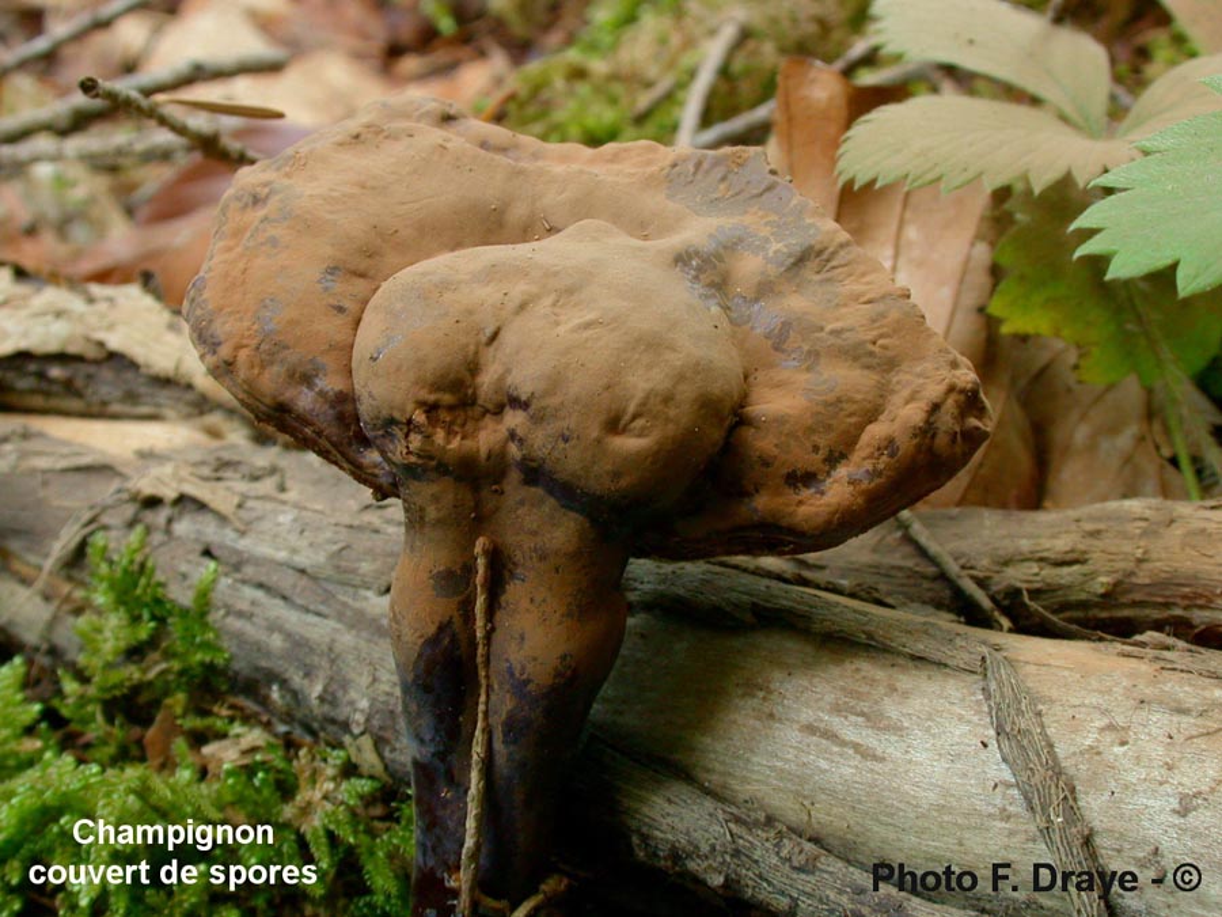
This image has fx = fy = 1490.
(1) Distance from camera: which is greater, the brown mushroom cap at (583, 330) or the serrated green leaf at (970, 144)?
Solution: the serrated green leaf
(2) If you stretched a string from the serrated green leaf at (970, 144) straight to the brown mushroom cap at (583, 330), how long would it be? (Unit: mm)
Solution: approximately 65 mm
(3) How long does the brown mushroom cap at (583, 330) measure from end to end? (Unit: mm)
Solution: approximately 82 mm
